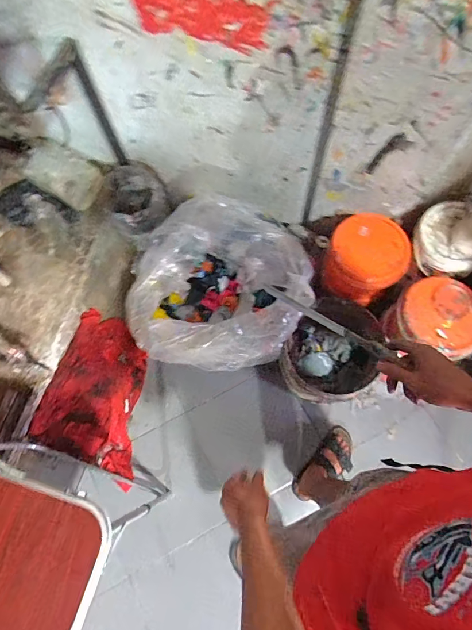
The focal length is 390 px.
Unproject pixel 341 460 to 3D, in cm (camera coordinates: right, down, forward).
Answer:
(37.1, 50.7, 134.9)

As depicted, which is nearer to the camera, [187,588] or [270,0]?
[270,0]

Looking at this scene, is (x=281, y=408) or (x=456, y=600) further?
(x=281, y=408)

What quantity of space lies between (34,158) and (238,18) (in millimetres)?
970

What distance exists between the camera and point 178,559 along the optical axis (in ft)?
4.322

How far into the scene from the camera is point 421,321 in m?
1.030

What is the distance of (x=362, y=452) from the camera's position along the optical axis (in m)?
1.377

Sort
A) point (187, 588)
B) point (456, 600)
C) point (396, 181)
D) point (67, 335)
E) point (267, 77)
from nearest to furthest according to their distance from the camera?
point (456, 600) < point (267, 77) < point (396, 181) < point (187, 588) < point (67, 335)

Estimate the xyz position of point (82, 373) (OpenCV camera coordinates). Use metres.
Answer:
(-0.597, 0.230, 1.506)

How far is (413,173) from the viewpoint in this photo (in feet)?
3.387

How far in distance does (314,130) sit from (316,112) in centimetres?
6.1

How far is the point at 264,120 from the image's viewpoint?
1114mm

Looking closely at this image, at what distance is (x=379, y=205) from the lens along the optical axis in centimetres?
119.5

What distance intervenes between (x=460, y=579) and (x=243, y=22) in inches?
40.84

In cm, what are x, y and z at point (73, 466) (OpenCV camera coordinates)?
(-57.6, 53.5, 136.4)

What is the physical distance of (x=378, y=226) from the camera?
112.1 cm

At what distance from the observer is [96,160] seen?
1.620 metres

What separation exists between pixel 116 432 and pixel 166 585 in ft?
1.749

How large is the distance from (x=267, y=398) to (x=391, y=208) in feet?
2.589

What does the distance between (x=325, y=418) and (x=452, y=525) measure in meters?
1.203

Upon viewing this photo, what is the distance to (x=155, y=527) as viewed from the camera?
1.340 meters

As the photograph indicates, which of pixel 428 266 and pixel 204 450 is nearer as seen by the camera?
pixel 428 266

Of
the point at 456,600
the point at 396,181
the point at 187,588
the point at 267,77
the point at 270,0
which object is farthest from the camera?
the point at 187,588
